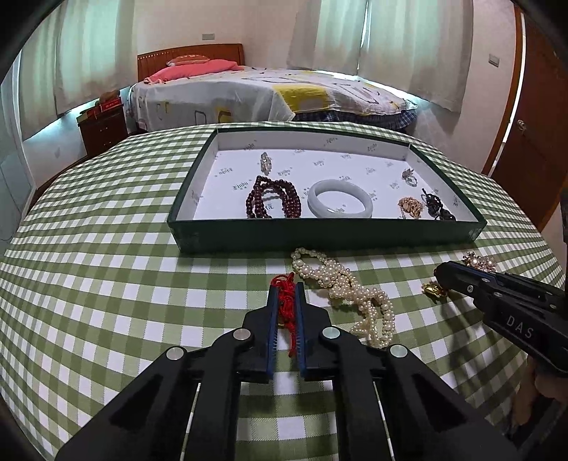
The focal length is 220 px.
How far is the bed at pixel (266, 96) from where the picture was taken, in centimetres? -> From the lens, the bed at pixel (266, 96) is about 49.5 cm away.
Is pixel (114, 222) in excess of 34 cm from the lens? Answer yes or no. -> no
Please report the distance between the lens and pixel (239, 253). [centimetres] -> Pixel (239, 253) lies at roughly 17.1 cm from the camera.
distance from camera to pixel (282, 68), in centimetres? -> The range from the camera to pixel (282, 68) is 183.2 cm.
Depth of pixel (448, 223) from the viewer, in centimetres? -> Pixel (448, 223) sits 16.7 cm from the camera.
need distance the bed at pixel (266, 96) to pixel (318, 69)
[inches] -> The bed at pixel (266, 96) and pixel (318, 69) sit about 62.7 in from each other.
